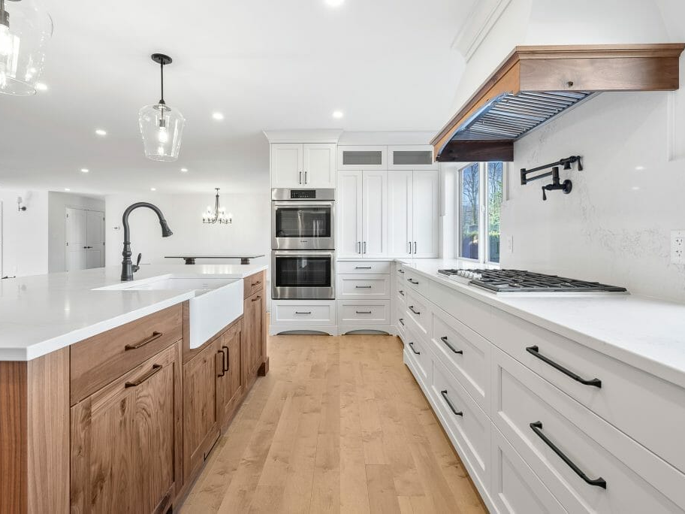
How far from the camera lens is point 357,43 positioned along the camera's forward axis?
240 cm

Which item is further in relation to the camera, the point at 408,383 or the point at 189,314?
the point at 408,383

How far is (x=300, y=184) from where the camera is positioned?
166 inches

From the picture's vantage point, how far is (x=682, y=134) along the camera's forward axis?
1.27 metres

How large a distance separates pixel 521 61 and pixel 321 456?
195 cm

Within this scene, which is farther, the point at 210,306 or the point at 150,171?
the point at 150,171

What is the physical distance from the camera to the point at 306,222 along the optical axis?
4232 mm

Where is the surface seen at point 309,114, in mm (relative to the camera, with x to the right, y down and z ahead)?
(-341, -1453, 3663)

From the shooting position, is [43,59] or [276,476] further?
[276,476]

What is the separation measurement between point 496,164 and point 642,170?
1977 millimetres

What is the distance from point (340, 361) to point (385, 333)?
1.18 metres

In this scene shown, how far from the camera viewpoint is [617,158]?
1.54m

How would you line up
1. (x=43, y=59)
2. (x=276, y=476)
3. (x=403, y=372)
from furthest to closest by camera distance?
(x=403, y=372) > (x=276, y=476) > (x=43, y=59)

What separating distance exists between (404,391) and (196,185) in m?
7.61

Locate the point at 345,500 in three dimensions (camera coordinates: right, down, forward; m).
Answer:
(0.01, 1.02, 1.51)

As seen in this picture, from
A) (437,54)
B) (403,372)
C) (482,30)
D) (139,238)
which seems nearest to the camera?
(482,30)

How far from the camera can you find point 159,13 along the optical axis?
6.65 feet

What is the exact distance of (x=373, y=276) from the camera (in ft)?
14.3

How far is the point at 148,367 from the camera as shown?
117 cm

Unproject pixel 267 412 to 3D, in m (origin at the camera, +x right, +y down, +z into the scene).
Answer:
(-0.49, 1.00, 2.30)

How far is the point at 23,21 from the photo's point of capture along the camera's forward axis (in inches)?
49.5

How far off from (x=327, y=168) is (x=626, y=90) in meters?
3.16

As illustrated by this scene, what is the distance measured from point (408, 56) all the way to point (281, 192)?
6.96 feet
